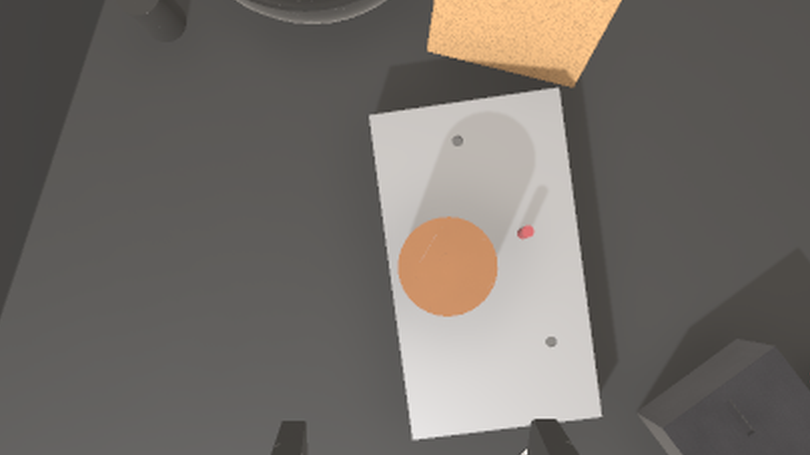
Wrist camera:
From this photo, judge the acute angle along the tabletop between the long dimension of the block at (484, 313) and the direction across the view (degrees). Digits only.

82

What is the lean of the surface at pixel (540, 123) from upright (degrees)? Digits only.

90

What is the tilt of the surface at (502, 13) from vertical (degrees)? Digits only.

15

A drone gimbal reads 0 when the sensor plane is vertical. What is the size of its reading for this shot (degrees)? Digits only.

86

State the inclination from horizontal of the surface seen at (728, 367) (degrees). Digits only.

89

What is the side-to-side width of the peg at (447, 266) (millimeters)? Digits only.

50

